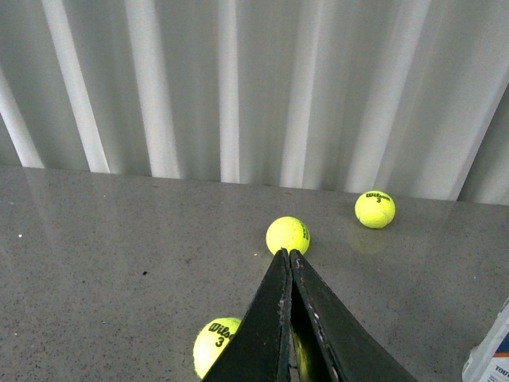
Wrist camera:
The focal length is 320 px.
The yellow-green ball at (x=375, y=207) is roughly 6.7 centimetres across.
